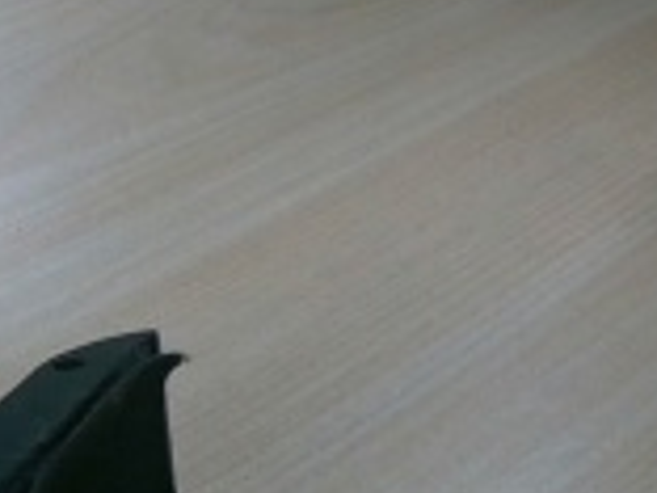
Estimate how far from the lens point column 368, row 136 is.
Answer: 7.9 inches
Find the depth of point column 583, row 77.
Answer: 8.2 inches
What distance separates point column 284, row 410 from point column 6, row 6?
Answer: 5.9 inches
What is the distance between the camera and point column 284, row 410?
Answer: 6.0 inches
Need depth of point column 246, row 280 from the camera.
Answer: 6.9 inches
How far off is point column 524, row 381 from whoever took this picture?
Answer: 6.0 inches
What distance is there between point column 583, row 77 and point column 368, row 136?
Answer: 2.1 inches
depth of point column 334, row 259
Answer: 6.9 inches
